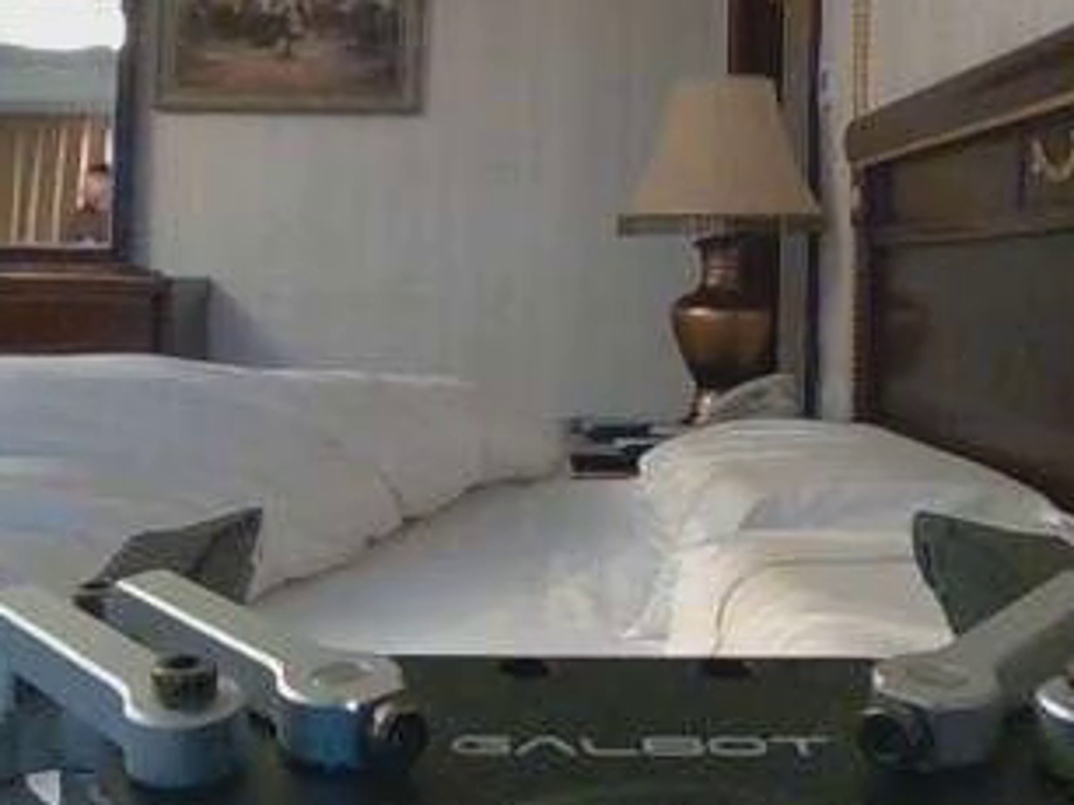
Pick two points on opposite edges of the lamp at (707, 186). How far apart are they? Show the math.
Physical size ~ 57.0 cm
Opposite edges: (672, 89), (769, 351)
Apparent size = sqrt((769 - 672)**2 + (351 - 89)**2) = 279 px
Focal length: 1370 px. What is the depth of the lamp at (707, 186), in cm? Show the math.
Distance = focal length * physical size / apparent size = 1370 * 57.0 / 279 = 279.9 cm
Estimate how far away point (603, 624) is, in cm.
128.4
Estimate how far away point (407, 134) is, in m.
4.064
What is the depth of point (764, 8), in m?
3.941
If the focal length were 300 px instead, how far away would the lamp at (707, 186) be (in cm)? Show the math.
Distance = focal length * physical size / apparent size = 300 * 57.0 / 279 = 61.3 cm
